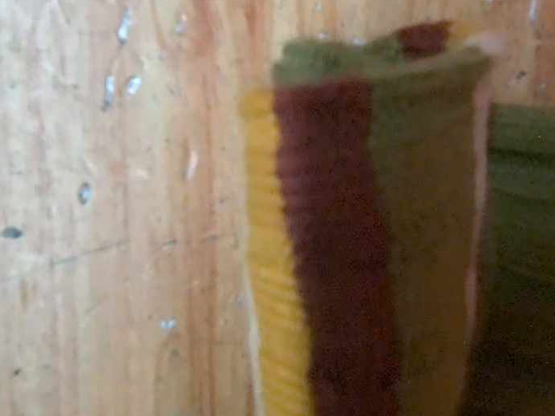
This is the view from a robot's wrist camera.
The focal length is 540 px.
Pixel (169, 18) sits 9 cm from the camera.
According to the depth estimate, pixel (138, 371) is 10 cm from the camera.
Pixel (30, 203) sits 10 cm from the camera.
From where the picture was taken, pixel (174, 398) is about 11 cm away.
